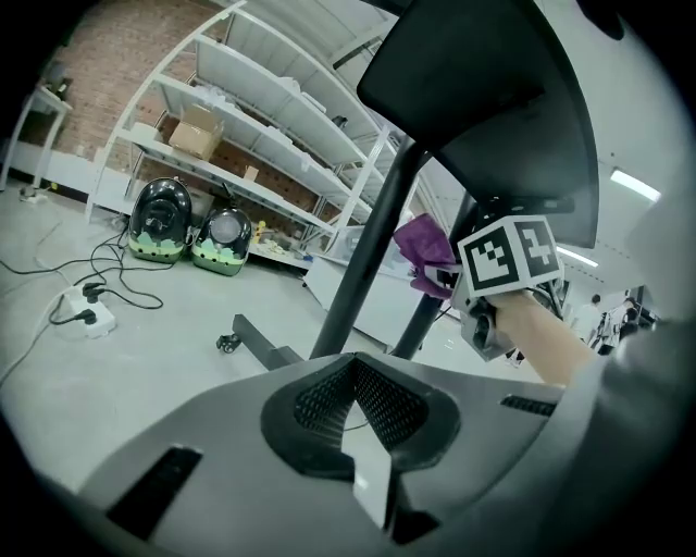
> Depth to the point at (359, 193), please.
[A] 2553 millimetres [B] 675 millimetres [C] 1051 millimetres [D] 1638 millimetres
[D]
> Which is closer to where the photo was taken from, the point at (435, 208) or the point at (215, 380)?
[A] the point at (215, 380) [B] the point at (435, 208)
[A]
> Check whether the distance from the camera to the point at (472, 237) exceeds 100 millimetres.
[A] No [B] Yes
[B]
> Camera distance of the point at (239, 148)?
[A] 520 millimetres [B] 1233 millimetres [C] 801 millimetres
[B]
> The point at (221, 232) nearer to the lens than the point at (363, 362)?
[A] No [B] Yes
[A]
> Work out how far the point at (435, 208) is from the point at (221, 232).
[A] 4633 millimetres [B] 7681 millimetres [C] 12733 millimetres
[A]
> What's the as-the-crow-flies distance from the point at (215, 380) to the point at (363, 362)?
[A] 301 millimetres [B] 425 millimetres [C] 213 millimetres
[B]
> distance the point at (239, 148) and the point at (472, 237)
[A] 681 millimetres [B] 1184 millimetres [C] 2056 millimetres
[C]
